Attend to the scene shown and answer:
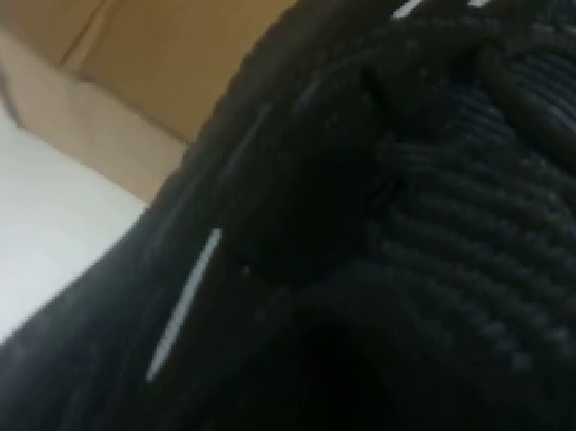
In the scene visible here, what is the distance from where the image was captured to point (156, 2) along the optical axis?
1.246ft

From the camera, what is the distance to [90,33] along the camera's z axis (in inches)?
14.28

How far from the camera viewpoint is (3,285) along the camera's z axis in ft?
1.17

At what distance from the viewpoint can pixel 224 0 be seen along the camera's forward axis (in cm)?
38.5

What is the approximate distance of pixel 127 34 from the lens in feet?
1.24

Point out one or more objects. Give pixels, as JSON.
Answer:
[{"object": "shoe", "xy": [438, 256]}]
